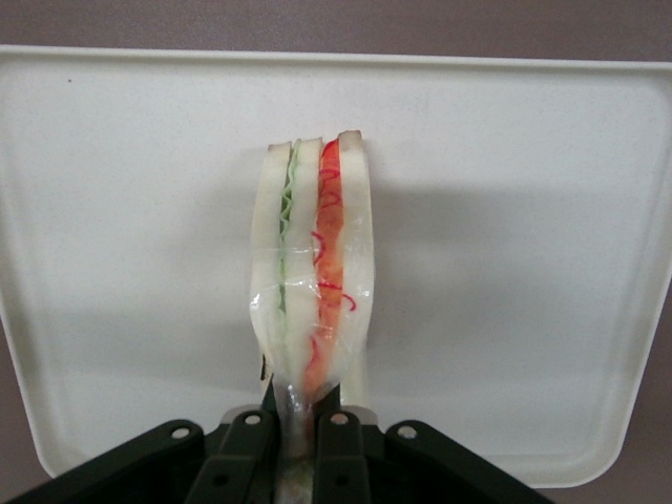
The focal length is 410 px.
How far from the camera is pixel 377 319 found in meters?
0.244

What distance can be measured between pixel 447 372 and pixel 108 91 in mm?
247

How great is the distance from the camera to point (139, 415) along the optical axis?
26.1 cm

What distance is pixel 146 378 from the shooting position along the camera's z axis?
25.3 cm

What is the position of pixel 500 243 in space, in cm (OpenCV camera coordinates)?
(9.2, -0.8, 23.2)

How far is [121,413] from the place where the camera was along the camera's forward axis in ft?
0.854

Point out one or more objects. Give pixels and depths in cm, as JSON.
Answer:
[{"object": "sandwich", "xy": [312, 273], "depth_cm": 14.8}, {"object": "cream tray", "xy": [525, 210], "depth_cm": 22.6}]

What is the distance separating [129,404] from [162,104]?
0.185 m

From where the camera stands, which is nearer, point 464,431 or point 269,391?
point 269,391

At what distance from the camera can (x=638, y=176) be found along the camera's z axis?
0.222 m

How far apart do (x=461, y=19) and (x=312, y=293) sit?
0.154 meters

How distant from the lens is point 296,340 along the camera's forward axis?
0.453ft

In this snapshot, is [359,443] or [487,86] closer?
[359,443]

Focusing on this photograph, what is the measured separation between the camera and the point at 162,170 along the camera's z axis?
21.4 centimetres

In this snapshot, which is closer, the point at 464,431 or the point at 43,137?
the point at 43,137

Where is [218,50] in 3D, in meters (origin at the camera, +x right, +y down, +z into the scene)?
(-0.059, -0.101, 0.198)

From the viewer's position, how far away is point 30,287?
0.231 meters

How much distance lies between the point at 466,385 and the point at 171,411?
191mm
